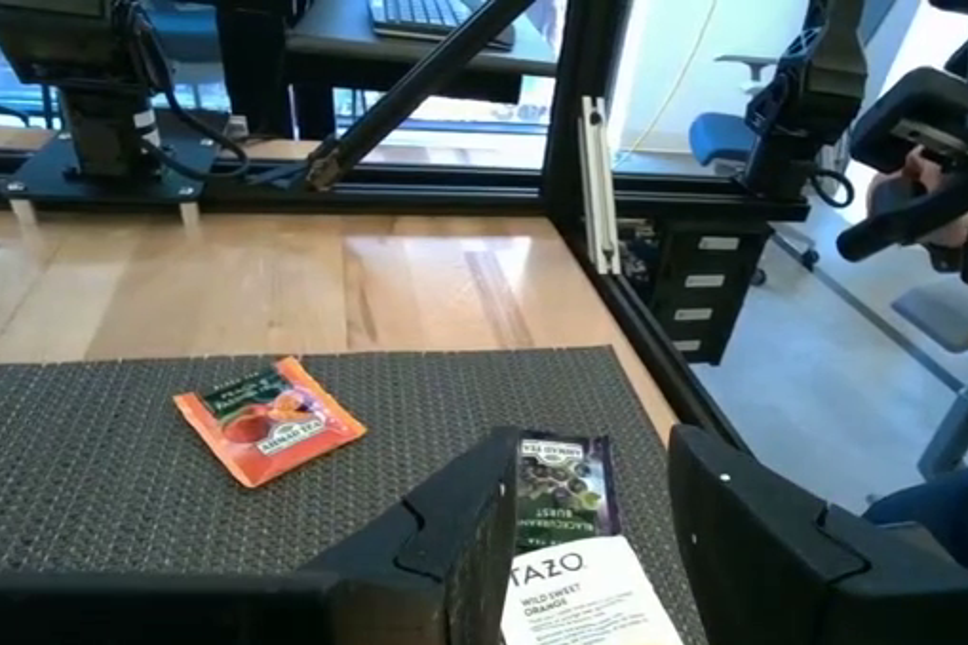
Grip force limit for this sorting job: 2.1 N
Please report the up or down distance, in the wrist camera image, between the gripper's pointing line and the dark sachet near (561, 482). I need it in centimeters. 11.6 down
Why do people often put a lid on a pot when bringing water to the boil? To trap heat so it boils faster
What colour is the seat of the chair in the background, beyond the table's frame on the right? The chair's seat is blue.
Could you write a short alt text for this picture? Black gripper jaws reach over tea sachets on a mat-covered wooden table.
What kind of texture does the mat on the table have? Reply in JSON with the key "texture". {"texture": "woven"}
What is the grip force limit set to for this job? 2.1 N
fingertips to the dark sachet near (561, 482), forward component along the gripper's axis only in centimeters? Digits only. 17.6
